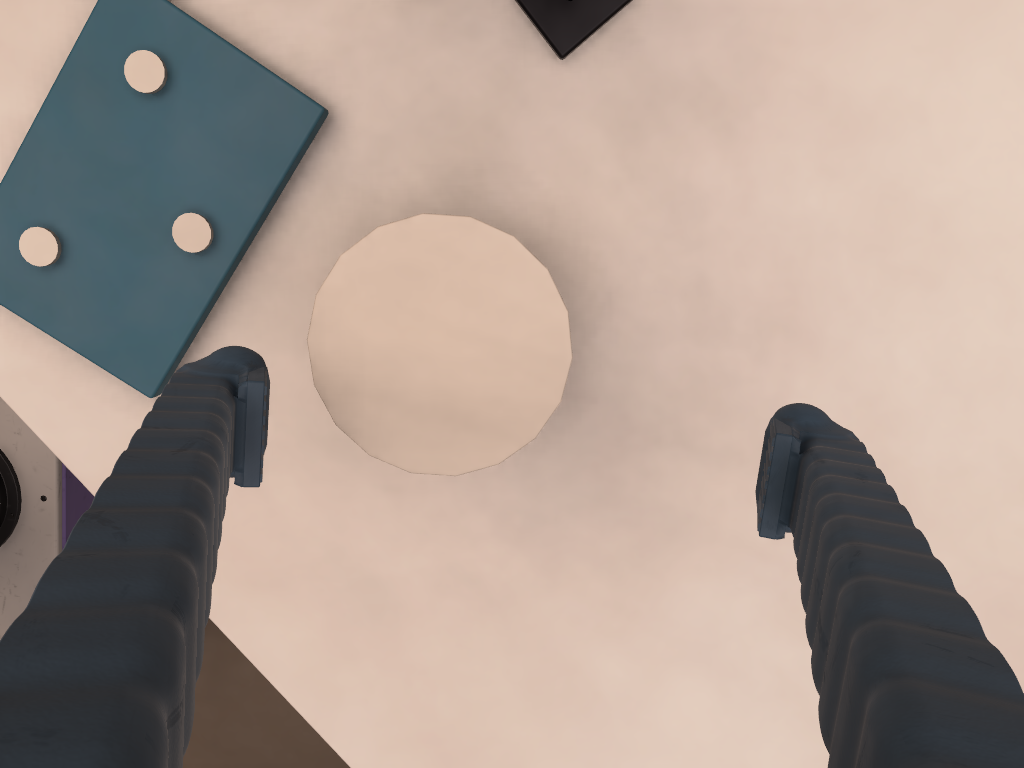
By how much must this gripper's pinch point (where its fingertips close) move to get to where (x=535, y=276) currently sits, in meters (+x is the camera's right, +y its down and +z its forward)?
(0.007, -0.059, -0.024)

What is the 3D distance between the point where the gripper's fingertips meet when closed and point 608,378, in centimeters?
12.7

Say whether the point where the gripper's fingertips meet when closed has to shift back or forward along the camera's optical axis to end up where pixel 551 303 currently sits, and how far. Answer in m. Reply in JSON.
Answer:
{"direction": "back", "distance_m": 0.023}

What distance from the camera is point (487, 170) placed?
0.397 metres

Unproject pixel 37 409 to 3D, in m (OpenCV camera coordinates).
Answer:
(-0.263, 0.014, 0.422)

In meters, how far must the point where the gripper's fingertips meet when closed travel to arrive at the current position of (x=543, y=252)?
0.137

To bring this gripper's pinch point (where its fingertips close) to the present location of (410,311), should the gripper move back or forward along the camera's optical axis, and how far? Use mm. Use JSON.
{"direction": "back", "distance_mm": 22}

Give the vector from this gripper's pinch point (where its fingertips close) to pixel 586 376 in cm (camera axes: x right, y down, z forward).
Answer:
(3.9, -2.4, 11.4)

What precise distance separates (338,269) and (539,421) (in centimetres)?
9.3

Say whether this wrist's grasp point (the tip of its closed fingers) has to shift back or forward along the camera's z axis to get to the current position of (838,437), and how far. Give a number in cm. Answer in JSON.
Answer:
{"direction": "back", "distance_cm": 3.2}

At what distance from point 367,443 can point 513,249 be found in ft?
0.300

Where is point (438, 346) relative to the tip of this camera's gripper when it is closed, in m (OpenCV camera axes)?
(-0.029, -0.033, -0.020)

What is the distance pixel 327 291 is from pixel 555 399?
9.3 cm

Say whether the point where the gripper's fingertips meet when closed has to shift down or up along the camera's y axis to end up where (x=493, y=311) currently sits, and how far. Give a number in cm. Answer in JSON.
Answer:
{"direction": "up", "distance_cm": 4.6}

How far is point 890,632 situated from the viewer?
12.2 centimetres

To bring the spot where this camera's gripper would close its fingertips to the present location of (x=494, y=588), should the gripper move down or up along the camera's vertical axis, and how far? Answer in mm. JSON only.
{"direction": "down", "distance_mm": 98}

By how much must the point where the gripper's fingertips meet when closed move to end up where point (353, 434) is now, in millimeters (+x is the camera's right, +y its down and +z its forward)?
(-62, 0, -14)

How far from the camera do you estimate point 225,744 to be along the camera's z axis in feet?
4.437

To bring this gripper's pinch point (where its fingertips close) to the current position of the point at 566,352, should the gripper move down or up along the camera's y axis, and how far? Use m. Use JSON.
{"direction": "up", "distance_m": 0.031}

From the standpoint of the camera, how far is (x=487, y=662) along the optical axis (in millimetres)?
446
